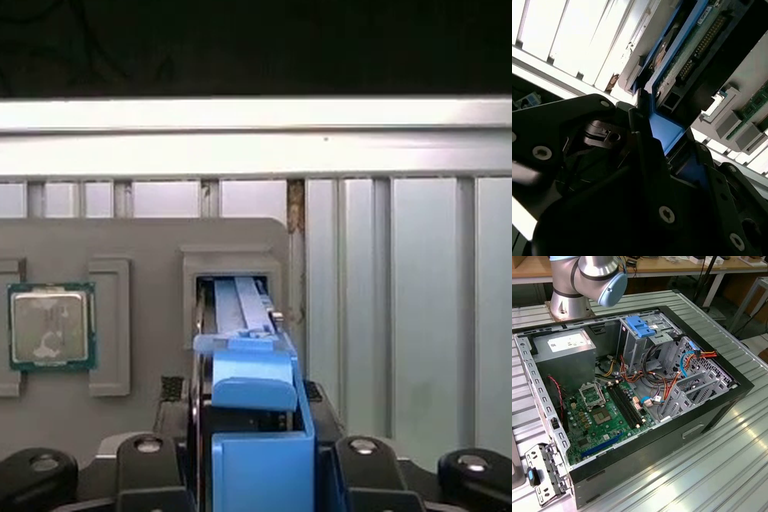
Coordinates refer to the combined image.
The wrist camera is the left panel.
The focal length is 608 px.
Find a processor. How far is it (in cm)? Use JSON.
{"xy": [52, 327], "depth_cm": 26.0}
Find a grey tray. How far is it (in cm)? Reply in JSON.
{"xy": [134, 245], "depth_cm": 27.3}
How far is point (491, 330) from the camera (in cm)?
28.6
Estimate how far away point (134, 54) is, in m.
1.119
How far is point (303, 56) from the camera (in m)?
1.128
